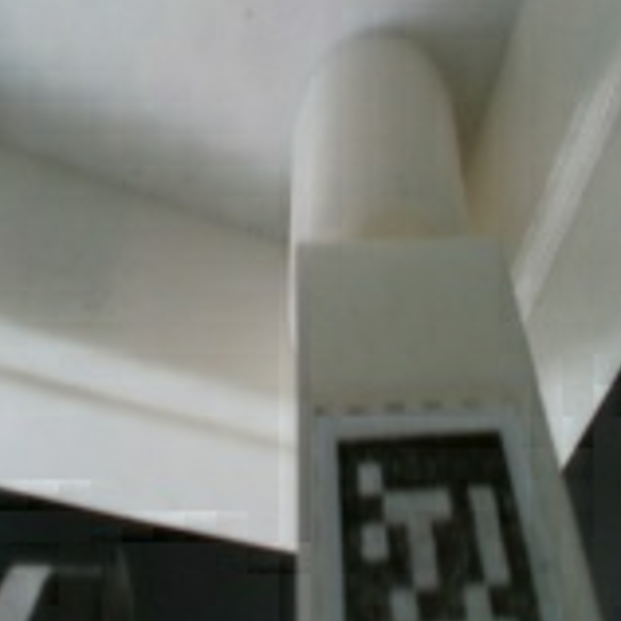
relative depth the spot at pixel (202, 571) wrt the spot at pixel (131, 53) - 80 millimetres
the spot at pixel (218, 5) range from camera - 115 millimetres
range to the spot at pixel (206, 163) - 130 millimetres
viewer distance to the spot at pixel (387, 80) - 111 millimetres
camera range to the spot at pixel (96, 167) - 131 millimetres
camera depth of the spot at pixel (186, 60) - 120 millimetres
